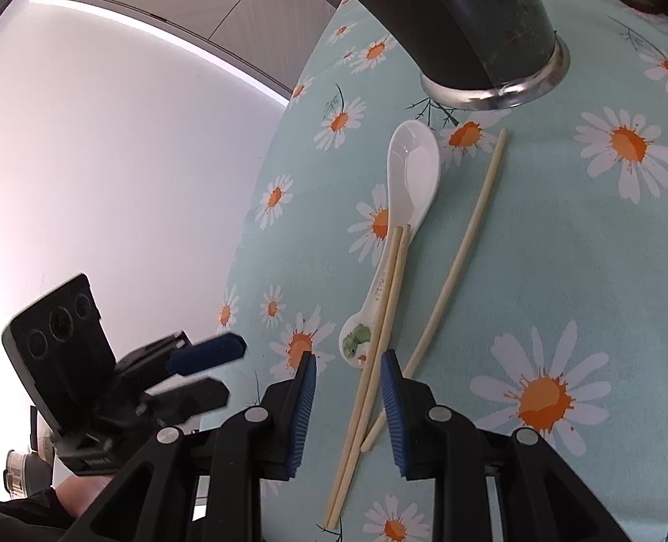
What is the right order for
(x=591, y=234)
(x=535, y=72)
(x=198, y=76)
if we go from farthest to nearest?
(x=198, y=76), (x=535, y=72), (x=591, y=234)

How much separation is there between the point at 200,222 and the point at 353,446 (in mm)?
1376

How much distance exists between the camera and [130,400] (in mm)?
167

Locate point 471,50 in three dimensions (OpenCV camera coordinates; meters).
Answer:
(0.072, -0.122, 0.113)

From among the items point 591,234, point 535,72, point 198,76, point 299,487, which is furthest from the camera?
point 198,76

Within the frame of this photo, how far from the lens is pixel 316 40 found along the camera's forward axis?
105.4cm

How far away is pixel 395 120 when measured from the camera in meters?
0.20

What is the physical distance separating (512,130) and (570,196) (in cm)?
5.4

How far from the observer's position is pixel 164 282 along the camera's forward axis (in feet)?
3.93

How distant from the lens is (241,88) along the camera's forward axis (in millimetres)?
1343

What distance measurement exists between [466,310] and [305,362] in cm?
7.8

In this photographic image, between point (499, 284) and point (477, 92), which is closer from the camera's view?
point (499, 284)

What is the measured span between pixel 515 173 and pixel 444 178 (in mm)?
43

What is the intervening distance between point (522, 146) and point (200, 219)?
140.6cm

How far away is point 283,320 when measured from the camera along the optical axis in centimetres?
22.4

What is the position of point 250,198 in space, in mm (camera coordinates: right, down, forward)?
(-442, -386, 1473)

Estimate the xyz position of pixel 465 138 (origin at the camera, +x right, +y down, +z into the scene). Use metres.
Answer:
(0.078, -0.081, 0.152)

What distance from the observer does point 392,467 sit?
5.02 inches

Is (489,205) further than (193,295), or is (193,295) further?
(193,295)

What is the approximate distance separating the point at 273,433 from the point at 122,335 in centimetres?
138.9

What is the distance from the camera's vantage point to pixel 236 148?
1.39 metres

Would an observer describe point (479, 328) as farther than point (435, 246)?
No

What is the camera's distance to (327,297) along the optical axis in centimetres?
19.7
